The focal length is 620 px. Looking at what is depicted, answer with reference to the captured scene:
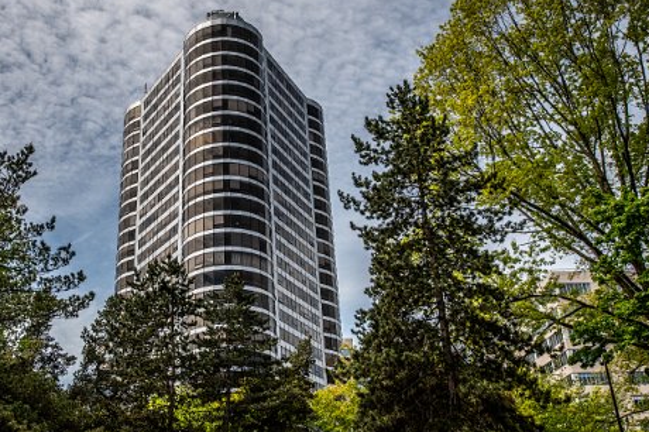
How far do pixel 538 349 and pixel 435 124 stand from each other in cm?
1030

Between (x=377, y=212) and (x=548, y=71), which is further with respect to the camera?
(x=377, y=212)

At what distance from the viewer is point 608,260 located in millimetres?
18385

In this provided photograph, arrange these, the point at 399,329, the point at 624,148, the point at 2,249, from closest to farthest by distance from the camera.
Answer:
1. the point at 2,249
2. the point at 624,148
3. the point at 399,329

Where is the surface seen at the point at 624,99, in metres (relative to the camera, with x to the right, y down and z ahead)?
(9.67, -3.80, 21.89)

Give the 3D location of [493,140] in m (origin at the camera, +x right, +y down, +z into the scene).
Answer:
(5.91, -2.69, 23.22)

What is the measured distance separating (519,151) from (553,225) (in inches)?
110

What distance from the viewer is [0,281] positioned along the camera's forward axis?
1598 centimetres

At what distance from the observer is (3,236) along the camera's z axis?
1685 centimetres

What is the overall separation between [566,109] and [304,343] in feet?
87.6

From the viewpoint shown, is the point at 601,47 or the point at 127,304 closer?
the point at 601,47

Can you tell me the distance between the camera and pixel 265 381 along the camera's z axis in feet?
123

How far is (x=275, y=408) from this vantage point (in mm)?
36183

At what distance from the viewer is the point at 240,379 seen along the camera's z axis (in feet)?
124

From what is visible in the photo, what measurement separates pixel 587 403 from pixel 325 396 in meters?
18.5

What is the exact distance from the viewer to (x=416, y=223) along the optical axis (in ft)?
90.2

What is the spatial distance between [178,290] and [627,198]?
90.9 feet

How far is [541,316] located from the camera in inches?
813

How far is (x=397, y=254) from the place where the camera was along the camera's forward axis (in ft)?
87.8

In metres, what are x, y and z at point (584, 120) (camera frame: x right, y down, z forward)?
(8.62, -3.20, 22.30)

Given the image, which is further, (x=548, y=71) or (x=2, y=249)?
(x=548, y=71)

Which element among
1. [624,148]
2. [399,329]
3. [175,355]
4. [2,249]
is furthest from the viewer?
[175,355]

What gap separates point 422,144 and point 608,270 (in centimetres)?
1187
